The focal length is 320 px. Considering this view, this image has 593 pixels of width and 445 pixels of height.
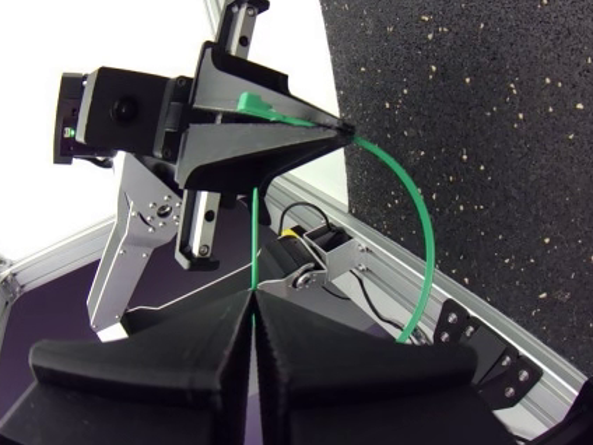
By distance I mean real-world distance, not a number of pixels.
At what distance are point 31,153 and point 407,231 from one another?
29.70 inches

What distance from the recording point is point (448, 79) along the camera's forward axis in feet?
0.838

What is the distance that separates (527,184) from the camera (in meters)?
0.226

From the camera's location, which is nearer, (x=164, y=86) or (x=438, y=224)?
(x=164, y=86)

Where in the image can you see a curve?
[425,237]

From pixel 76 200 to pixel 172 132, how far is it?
0.643m

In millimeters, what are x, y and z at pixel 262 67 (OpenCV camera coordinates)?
(-16, -80, 150)

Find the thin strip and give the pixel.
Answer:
[255,241]

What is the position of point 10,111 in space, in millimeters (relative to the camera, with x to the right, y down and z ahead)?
(-607, -241, 444)

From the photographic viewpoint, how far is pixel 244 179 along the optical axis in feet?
0.518

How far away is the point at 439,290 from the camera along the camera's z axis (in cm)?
35.5

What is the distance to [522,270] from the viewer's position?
0.260m

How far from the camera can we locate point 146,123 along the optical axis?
15.2cm

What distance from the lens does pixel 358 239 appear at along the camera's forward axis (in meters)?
0.477

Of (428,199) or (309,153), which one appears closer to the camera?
(309,153)

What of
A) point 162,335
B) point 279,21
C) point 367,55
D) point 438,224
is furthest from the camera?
point 279,21

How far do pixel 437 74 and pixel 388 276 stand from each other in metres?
0.283

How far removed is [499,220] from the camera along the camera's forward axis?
26.9 cm

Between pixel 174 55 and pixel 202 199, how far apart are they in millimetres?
610
